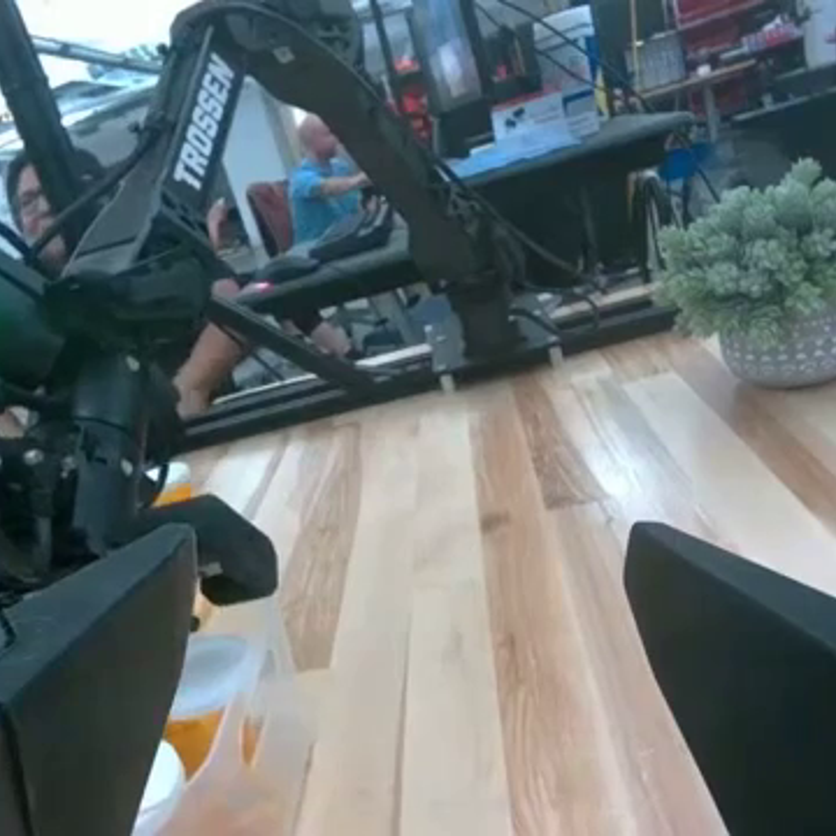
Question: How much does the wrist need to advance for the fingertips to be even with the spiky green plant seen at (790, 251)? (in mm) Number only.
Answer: 364

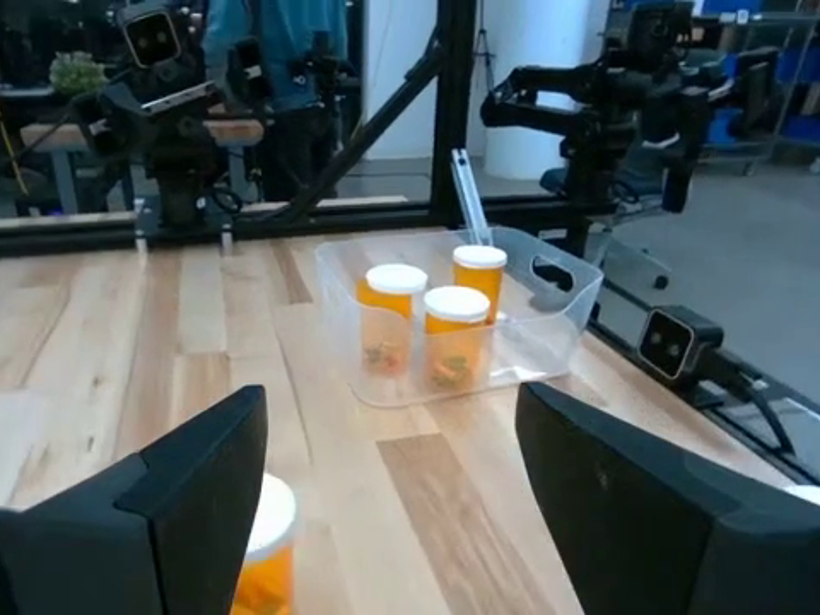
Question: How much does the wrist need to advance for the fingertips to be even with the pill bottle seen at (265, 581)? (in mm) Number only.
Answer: 76

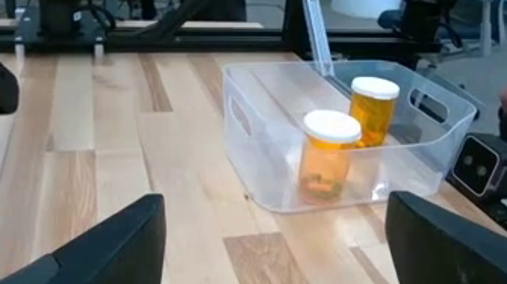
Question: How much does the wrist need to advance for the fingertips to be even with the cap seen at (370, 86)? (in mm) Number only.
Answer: 335

